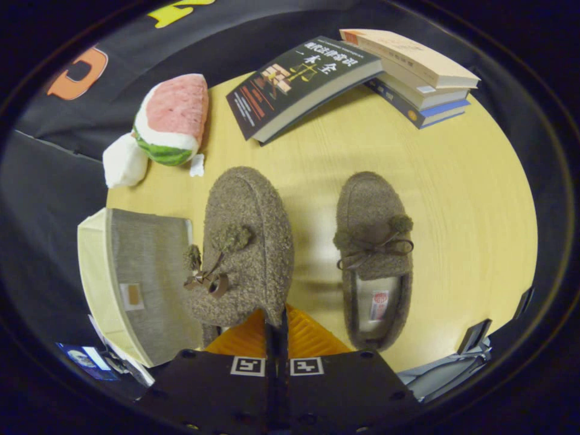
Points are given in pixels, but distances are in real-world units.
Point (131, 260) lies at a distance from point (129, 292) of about 5 centimetres.
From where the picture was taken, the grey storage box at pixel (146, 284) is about 20 centimetres away.
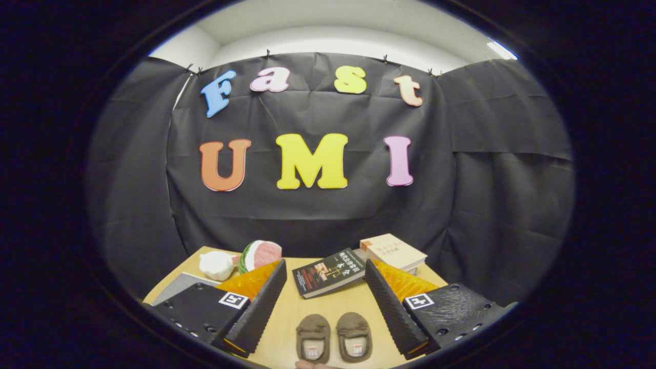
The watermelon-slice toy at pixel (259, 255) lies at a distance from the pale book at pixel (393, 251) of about 50 centimetres.
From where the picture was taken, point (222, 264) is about 45 centimetres away.
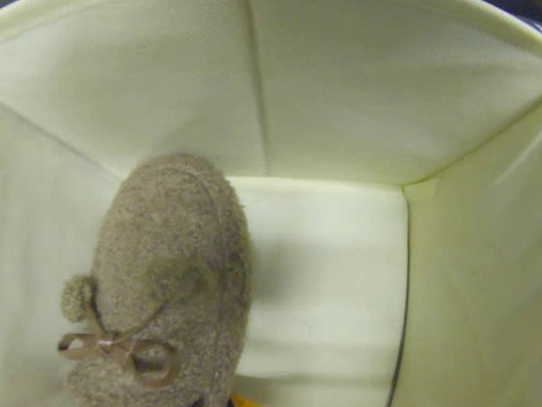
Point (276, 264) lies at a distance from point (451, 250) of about 10 centimetres.
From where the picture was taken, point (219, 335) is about 9 centimetres away.
